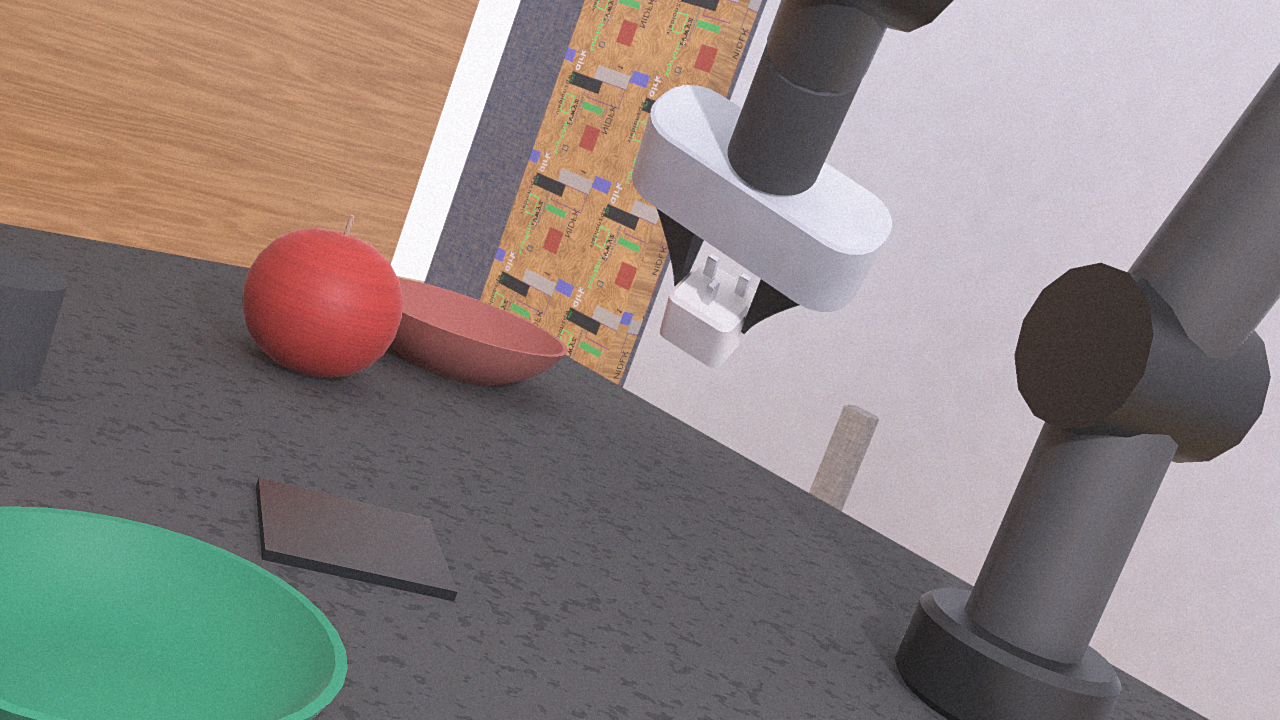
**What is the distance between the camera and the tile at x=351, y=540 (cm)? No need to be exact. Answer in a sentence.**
The depth is 48 cm.

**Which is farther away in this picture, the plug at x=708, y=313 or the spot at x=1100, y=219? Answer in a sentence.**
The more distant is the spot at x=1100, y=219.

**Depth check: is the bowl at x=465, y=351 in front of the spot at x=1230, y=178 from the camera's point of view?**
No

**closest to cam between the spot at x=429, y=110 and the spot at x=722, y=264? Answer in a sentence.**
The spot at x=429, y=110 is in front.

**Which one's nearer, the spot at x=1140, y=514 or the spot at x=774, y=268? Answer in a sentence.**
The spot at x=1140, y=514 sits closer.

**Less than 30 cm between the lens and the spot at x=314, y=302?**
No

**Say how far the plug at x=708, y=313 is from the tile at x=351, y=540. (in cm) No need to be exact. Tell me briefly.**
Somewhere around 35 cm.

